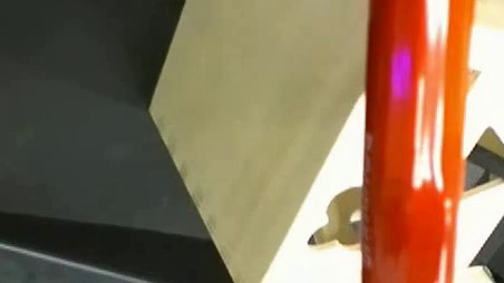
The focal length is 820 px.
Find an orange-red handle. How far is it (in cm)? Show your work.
Position in the image: (412, 189)
Endpoints: (366, 156), (463, 162)
Span in pixels = √((463 − 366)² + (162 − 156)²) = 97 px
True span ≈ 1.7 cm
Depth = focal length × true span / span in pixels = 820 × 1.7 / 97 = 14.4 cm
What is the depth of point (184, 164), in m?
0.394
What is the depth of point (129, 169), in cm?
45.3
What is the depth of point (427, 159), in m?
0.143
